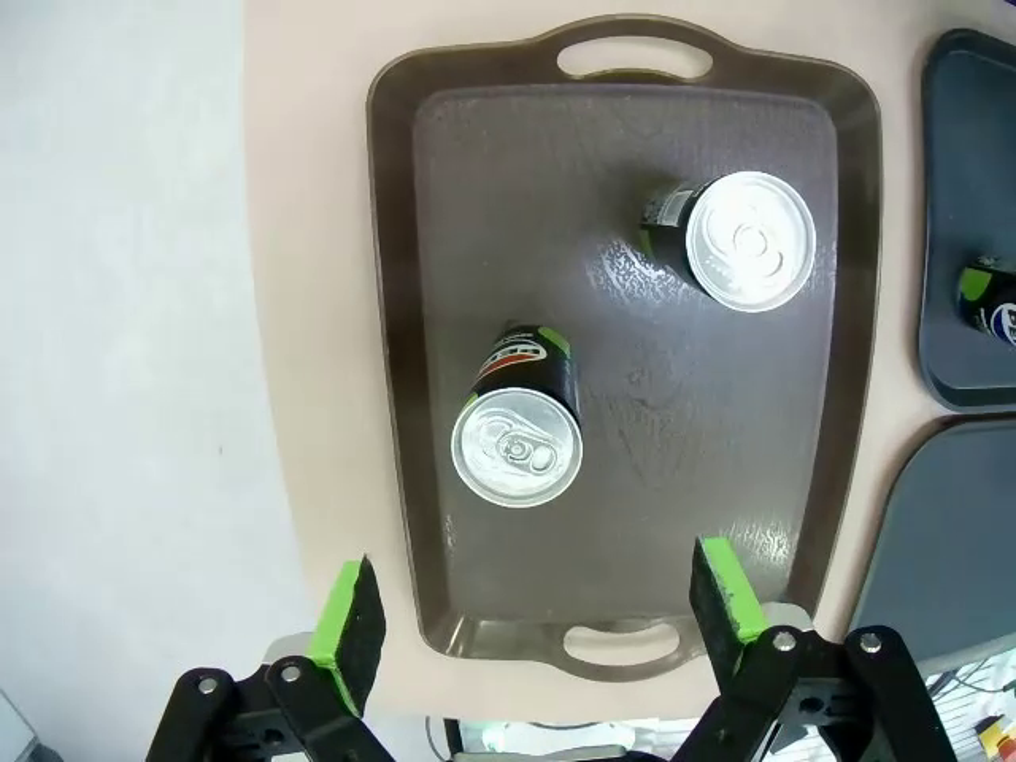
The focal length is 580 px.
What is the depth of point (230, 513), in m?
1.352
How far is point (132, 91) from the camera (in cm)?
103.0
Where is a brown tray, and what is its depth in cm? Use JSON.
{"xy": [513, 167], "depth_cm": 30.2}
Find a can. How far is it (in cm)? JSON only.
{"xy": [516, 435], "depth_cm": 22.6}
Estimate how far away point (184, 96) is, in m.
1.035
